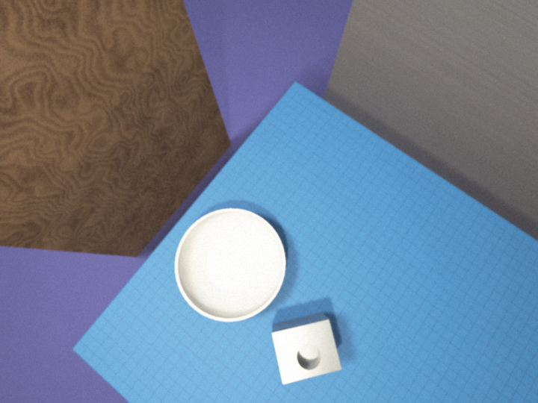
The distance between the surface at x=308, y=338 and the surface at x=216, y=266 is 16 cm.
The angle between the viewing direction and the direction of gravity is 13 degrees.
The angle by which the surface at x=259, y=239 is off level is 35 degrees.
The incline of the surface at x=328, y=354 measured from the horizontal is 0 degrees.
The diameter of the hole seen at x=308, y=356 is 3 cm.
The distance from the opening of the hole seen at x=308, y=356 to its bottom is 2 cm.
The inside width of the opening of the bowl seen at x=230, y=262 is 14 cm.
